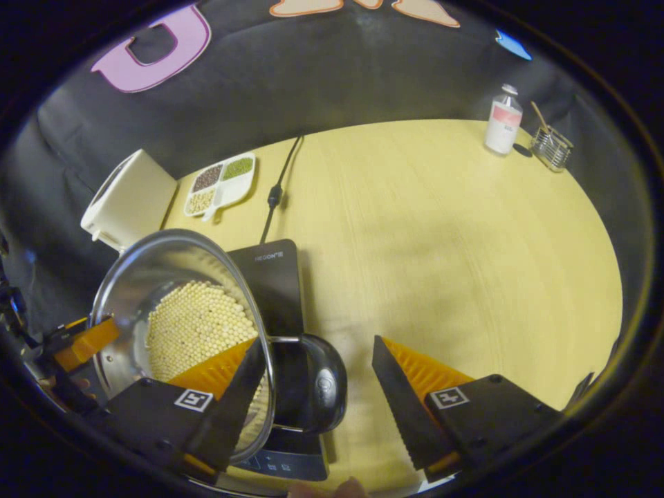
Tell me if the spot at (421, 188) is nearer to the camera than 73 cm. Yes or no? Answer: Yes
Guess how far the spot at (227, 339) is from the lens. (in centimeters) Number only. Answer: 19.6
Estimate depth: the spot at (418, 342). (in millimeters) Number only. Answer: 202
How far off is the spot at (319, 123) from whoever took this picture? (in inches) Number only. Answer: 16.3
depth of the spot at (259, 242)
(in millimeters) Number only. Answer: 301
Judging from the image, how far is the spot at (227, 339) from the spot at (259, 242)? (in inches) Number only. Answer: 6.2
